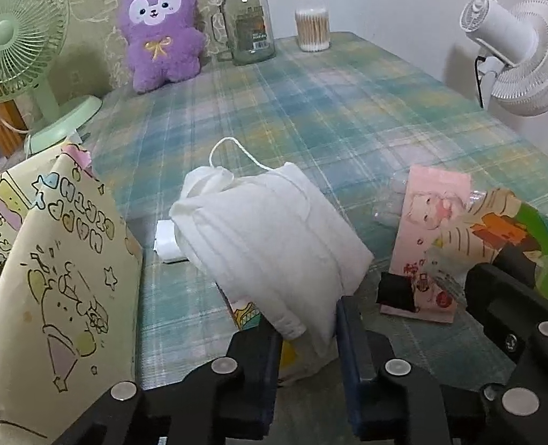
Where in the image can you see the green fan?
(6, 34)

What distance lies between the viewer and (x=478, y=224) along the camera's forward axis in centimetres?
10.8

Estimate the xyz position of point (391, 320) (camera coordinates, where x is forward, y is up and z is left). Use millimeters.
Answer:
(156, -51, -59)

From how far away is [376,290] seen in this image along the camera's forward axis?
170mm

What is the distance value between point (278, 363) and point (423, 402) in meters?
0.042

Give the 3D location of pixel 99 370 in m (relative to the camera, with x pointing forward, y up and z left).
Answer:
(0.120, -0.065, 0.078)

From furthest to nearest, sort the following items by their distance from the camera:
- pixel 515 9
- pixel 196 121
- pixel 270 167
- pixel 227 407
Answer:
pixel 515 9, pixel 196 121, pixel 270 167, pixel 227 407

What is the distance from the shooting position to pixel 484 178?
0.214m

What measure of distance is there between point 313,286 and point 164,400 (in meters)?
0.058

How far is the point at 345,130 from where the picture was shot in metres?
0.289

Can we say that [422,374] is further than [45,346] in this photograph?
No

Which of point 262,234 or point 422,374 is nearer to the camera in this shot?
point 422,374

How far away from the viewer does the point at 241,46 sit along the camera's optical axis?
1.552ft

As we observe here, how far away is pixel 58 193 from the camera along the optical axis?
5.10 inches

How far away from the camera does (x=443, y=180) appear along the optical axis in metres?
0.178

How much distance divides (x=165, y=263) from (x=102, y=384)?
101 mm

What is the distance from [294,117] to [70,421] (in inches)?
12.28

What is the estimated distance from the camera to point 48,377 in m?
0.086
